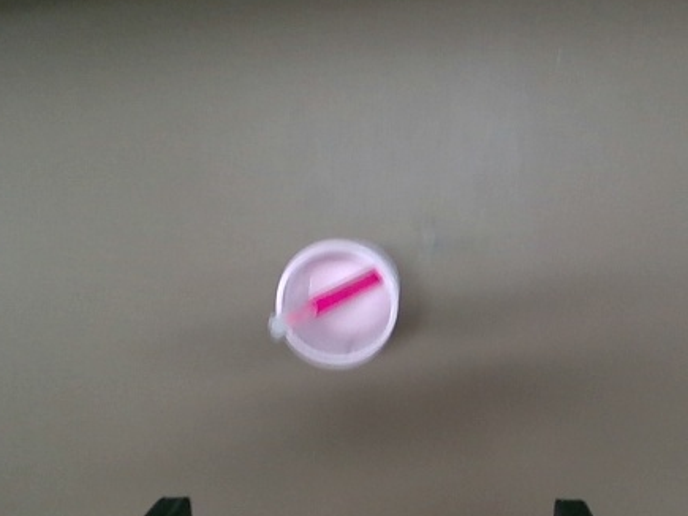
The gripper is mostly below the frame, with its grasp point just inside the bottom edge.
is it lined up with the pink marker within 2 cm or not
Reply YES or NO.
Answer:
NO
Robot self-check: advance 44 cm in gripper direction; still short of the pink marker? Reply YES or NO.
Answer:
NO
